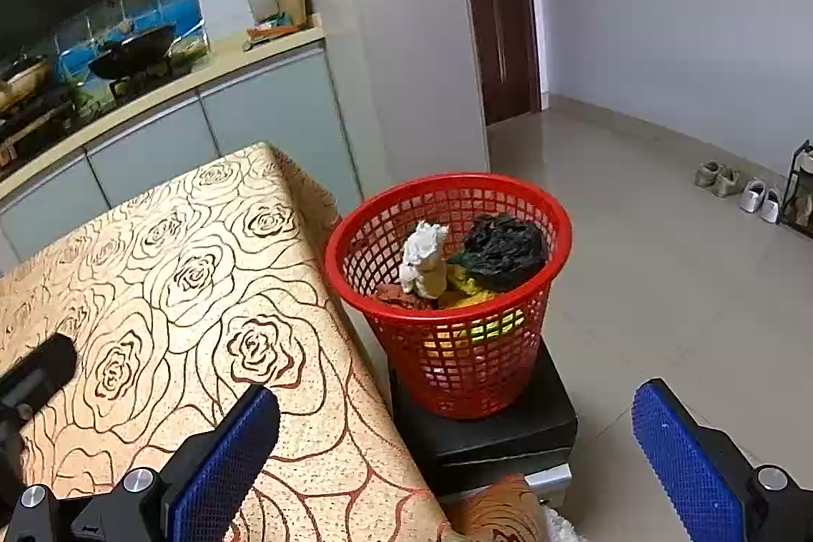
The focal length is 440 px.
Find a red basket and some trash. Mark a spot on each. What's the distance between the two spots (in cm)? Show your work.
Red basket: pixel (465, 363), depth ≈ 34.8 cm
Trash: pixel (505, 253), depth ≈ 37.3 cm
Difference across the image ≈ 9.5 cm
Depth difference = 37.3 − 34.8 = 2.5 cm
Total distance = √(difference across the image² + depth difference²) = √(9.5² + 2.5²) = 9.8 cm
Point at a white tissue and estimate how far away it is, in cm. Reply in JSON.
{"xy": [422, 266], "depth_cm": 38.2}
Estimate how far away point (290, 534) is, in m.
0.174
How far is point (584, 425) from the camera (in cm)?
90.7
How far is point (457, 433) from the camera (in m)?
0.420
